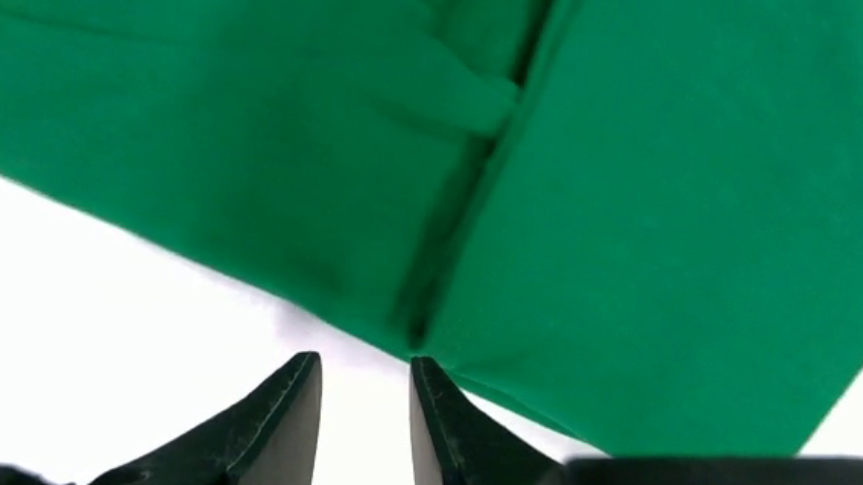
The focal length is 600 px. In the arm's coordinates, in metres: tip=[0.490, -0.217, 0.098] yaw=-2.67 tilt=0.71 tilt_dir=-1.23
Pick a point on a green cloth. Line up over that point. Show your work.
Green cloth: pixel (625, 228)
Spot straight below the gripper: (354, 314)
Gap right in the image ≈ 0.096 m
Gap up in the image ≈ 0.030 m
Image right, in the arm's axes = (cos(yaw), sin(yaw)) = (cos(-2.67), sin(-2.67)) = (-0.891, -0.454)
Image up, in the arm's axes = (-sin(yaw), cos(yaw)) = (0.454, -0.891)
Move = gap right × image right + gap up × image up = 0.096 × (-0.891, -0.454) + 0.030 × (0.454, -0.891) = (-0.072, -0.070) m
Target = tip + move = (0.490, -0.217) + (-0.072, -0.070) = (0.418, -0.287) m
Distance to move = √((-0.072)² + (-0.070)²) = 0.100 m
Lined up before the move (within 0.02 m)? 0.100 ≥ 0.02, so no
